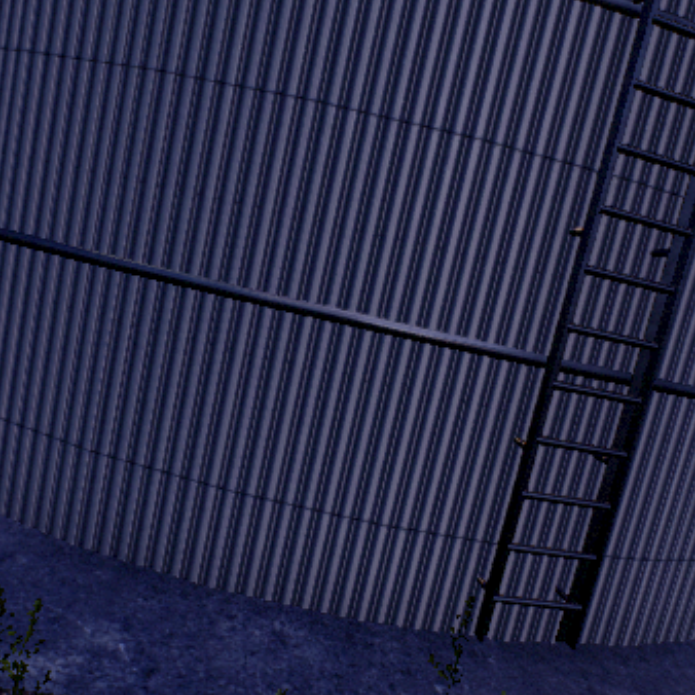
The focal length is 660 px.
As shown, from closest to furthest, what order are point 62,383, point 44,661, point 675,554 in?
point 44,661 → point 62,383 → point 675,554

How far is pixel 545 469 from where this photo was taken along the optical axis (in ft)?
20.3

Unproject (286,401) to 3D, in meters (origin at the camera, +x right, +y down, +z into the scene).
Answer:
(-0.55, 0.51, 6.00)

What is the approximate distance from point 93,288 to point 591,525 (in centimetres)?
518

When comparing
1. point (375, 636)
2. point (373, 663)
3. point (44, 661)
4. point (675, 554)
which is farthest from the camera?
point (675, 554)

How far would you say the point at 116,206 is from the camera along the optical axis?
6.15m

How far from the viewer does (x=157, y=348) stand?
615 cm

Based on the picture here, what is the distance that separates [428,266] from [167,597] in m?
3.78

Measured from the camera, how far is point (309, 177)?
5.79 m

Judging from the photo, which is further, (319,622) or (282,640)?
(319,622)

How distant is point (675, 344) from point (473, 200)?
2.50m

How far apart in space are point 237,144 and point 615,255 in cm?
354

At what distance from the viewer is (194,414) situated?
6.13 metres

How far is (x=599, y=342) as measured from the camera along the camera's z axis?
609 centimetres

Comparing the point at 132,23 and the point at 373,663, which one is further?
the point at 132,23

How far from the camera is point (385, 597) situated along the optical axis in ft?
20.3

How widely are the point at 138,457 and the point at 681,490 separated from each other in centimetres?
548

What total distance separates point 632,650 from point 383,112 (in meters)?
5.96

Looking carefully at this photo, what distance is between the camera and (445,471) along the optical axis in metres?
6.08

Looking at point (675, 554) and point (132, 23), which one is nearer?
point (132, 23)

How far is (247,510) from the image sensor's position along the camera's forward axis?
241 inches

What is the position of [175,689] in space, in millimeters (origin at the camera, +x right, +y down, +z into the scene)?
(-1237, 2488, 4703)

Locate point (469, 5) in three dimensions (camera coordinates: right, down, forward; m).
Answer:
(1.03, -2.84, 5.58)
